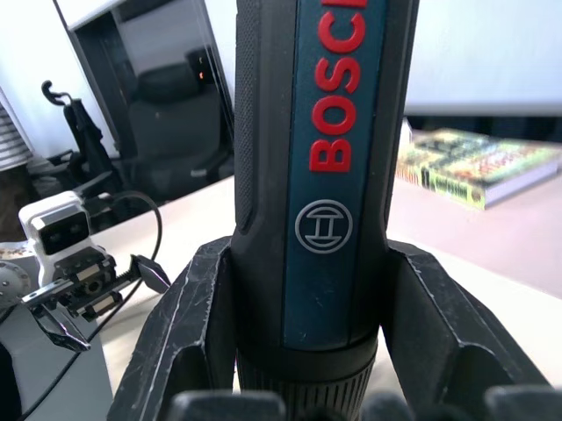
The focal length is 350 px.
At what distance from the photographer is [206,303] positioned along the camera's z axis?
0.062 metres

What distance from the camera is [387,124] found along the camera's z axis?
0.215 feet

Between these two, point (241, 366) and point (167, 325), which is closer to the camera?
point (167, 325)

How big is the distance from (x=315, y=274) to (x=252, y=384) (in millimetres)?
37

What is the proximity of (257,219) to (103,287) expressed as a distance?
1.118 feet

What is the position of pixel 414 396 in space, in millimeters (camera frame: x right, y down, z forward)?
(26, 38, 69)

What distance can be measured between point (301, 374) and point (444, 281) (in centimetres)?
3.8

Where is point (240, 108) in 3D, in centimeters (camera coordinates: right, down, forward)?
(-0.9, -2.0, 6.8)

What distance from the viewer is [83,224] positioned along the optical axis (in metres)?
0.347

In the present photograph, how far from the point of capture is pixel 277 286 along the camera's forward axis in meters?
0.073

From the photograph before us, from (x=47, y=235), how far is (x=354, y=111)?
1.153 feet

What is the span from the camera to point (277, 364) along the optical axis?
0.079 metres

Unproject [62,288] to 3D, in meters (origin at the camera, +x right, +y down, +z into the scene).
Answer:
(-0.207, 0.075, 0.319)

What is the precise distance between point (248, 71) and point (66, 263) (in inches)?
13.81

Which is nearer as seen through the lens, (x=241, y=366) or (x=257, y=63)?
(x=257, y=63)

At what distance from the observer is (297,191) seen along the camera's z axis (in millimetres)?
66

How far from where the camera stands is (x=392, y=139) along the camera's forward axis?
67 millimetres

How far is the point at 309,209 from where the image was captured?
0.067 m

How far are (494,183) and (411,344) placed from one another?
1.581ft

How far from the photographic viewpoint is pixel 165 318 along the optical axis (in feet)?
0.201

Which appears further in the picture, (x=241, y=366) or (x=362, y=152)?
(x=241, y=366)
